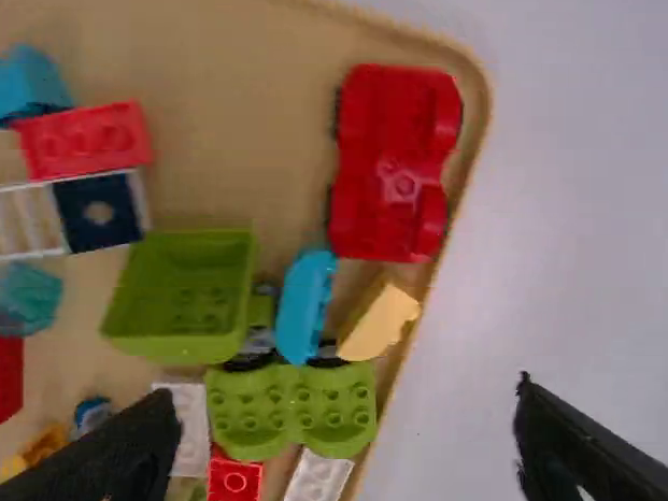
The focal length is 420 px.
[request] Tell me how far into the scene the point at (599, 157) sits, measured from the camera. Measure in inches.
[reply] Approx. 8.9 inches.
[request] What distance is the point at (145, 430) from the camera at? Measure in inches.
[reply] Approx. 3.1 inches.
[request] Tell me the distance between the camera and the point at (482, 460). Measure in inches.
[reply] Approx. 10.5 inches.
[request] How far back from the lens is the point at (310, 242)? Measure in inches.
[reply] Approx. 9.4 inches.
